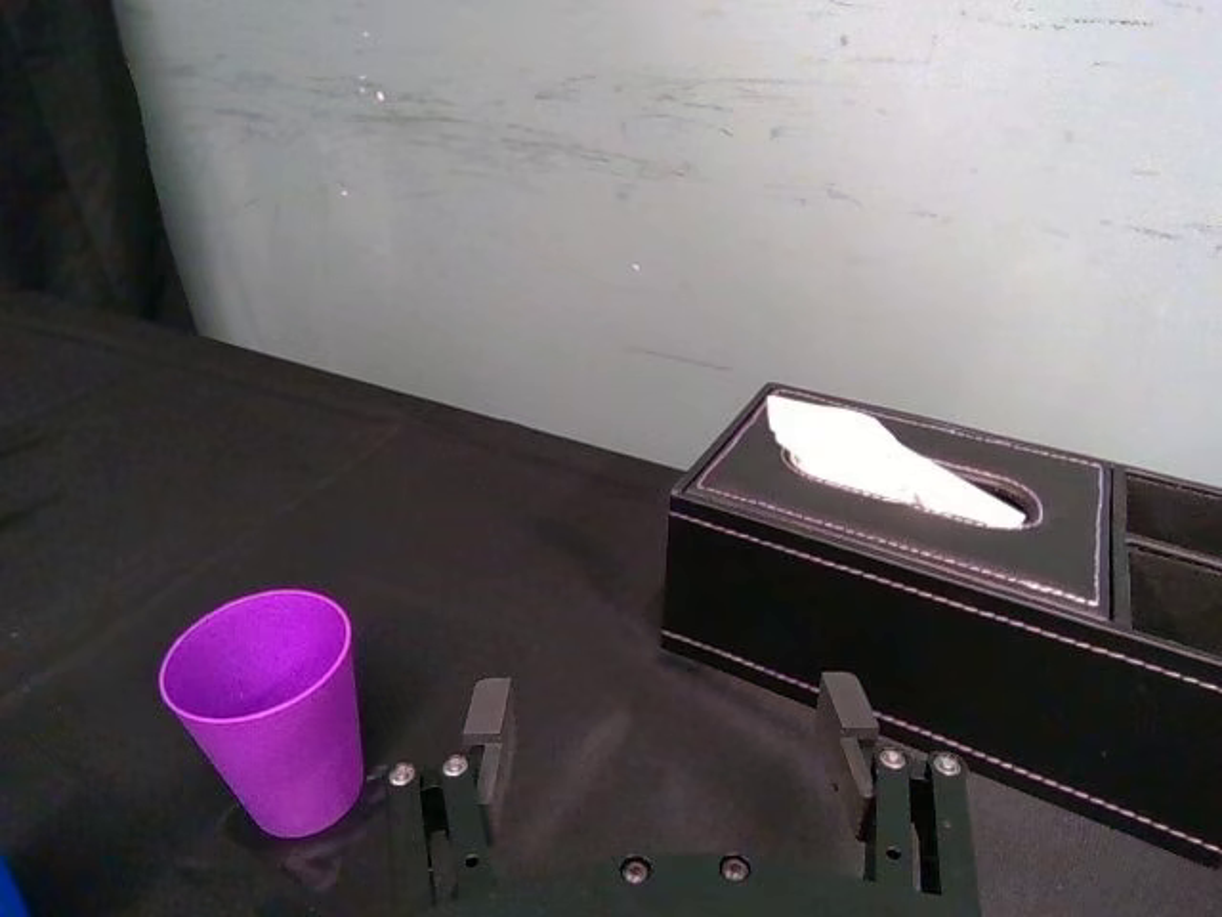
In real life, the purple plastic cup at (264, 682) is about 92mm long.
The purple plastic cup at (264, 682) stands 83mm high.
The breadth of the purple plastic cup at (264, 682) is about 57mm.
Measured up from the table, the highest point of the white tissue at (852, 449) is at 111mm.
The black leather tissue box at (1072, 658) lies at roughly 271mm from the camera.
